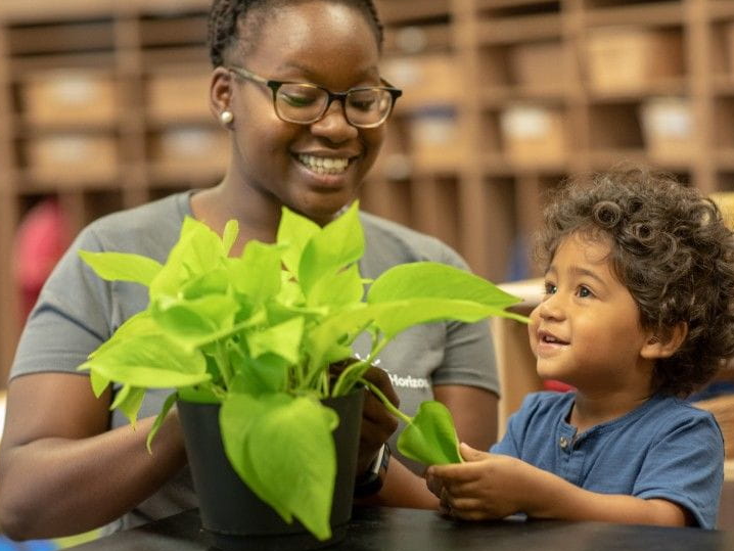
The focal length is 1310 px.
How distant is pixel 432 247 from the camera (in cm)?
213

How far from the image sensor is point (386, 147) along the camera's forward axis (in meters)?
6.58

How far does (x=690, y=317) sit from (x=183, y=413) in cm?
77

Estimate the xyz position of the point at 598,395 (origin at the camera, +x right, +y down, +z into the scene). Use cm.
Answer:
(30, 15, 170)

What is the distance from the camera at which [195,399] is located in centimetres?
116

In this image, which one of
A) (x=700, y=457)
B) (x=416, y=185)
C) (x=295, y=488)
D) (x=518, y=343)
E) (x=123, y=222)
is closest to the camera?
(x=295, y=488)

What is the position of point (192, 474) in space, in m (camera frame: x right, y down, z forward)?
(-0.16, 0.18, 1.21)

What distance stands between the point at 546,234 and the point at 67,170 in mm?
5744

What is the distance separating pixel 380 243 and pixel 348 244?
92 centimetres

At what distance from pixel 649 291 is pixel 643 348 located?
0.25ft

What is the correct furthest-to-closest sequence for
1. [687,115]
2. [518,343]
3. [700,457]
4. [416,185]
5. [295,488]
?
[416,185] → [687,115] → [518,343] → [700,457] → [295,488]

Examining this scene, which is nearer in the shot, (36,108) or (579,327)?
(579,327)

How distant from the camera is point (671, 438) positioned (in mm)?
1580

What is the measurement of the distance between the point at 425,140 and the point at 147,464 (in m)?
4.96

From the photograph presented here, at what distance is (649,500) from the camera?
4.91ft

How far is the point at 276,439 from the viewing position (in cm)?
106

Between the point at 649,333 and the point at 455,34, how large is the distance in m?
4.70

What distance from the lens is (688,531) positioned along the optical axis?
1.19 meters

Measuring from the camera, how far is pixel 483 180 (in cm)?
623

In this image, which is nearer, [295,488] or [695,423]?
[295,488]

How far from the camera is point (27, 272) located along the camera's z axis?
646 centimetres

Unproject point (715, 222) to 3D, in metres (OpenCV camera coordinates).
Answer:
(0.46, -0.07, 1.73)

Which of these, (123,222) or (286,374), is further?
(123,222)
